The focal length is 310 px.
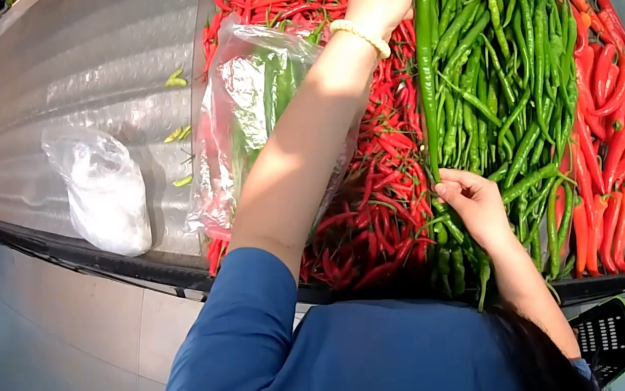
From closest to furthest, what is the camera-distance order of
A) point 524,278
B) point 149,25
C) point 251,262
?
point 251,262, point 524,278, point 149,25

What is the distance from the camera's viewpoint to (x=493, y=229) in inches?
12.63

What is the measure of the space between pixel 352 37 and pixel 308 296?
47.0 cm

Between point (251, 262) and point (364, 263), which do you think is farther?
point (364, 263)

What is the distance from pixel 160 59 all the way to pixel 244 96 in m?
0.355

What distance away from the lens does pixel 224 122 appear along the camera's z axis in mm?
379

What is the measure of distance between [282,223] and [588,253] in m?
0.587

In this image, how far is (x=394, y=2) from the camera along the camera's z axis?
0.230 m

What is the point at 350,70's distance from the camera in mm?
255

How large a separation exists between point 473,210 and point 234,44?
1.141 ft

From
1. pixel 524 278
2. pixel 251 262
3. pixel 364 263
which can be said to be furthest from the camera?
pixel 364 263

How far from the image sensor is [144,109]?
55.7 cm

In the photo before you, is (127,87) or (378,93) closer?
(378,93)

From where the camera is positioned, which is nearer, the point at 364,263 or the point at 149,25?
the point at 364,263

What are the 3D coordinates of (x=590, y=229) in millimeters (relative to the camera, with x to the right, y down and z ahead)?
(521, 62, 412)

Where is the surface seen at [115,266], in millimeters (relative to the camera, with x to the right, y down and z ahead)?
(-482, 161, 625)

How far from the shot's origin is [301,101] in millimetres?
262

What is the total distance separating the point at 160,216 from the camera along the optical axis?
0.578 m

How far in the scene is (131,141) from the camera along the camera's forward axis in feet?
1.894

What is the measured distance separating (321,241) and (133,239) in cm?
35.9

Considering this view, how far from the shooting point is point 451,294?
420mm

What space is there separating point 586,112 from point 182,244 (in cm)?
83.5

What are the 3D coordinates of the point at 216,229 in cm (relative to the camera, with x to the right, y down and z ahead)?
(-13.3, 4.6, 41.4)
